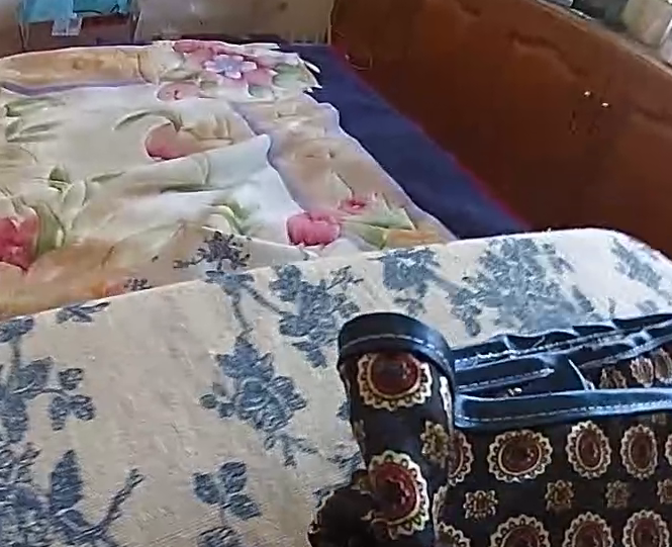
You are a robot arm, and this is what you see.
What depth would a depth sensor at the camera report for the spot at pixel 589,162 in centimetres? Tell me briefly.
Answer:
Depth: 136.3cm.
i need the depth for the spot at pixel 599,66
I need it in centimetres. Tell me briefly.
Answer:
About 130.7cm.
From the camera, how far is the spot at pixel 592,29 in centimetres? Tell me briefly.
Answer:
Somewhere near 132.9cm.
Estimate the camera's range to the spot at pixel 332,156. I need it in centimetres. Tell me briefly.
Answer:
That's 95.1cm.
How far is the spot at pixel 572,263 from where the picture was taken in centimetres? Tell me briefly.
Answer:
Roughly 29.6cm.
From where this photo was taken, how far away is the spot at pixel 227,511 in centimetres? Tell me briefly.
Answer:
That's 16.0cm.
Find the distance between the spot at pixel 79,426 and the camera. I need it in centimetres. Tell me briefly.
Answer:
Somewhere near 17.0cm.
